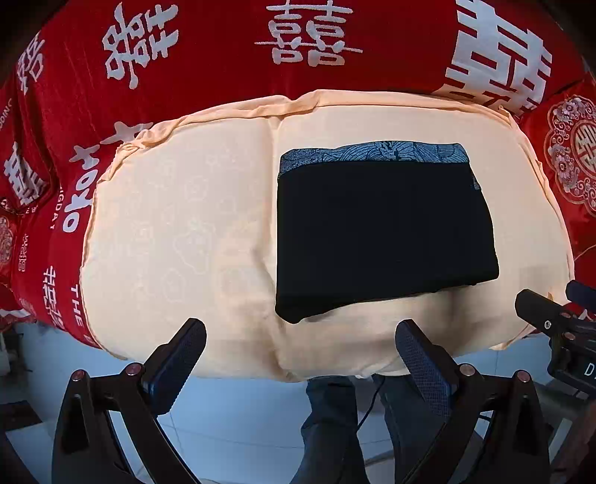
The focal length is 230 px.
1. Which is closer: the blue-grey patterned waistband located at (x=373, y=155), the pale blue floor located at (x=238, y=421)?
blue-grey patterned waistband
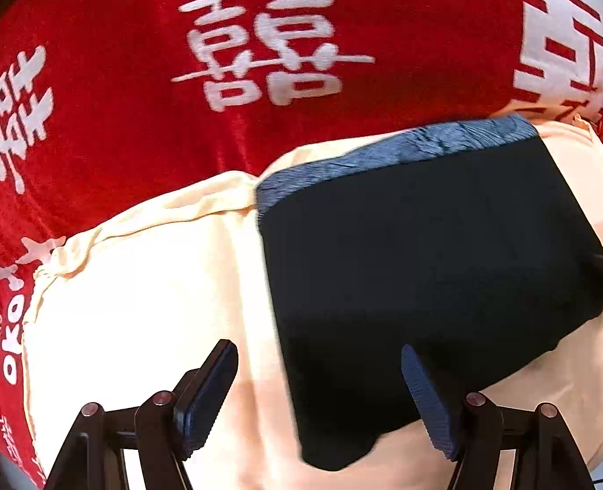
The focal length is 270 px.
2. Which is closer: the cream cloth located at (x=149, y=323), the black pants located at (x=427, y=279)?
black pants
